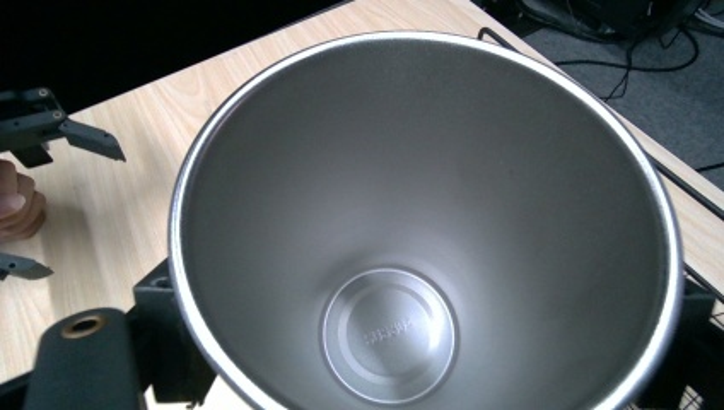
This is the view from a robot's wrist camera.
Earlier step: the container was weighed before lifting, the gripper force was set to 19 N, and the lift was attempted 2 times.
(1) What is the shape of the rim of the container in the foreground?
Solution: The rim of the container is round.
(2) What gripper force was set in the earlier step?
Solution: The gripper force was set to 19 N.
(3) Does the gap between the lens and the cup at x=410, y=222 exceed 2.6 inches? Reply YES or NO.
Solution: YES
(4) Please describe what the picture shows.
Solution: The picture shows a view into an empty metal cup-like container above a light wooden table, with dark gripper parts and part of a hand visible at the left.
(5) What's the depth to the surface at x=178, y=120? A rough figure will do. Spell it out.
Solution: fifteen inches
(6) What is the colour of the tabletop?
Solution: The tabletop is a light wood brown.
